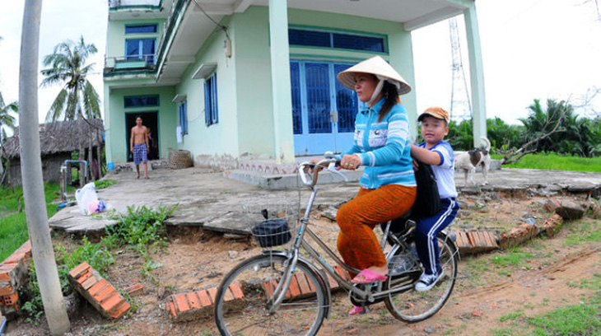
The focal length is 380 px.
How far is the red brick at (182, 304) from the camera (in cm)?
237.5
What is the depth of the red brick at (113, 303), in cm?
244.9
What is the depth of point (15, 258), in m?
2.839
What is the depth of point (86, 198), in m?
4.418
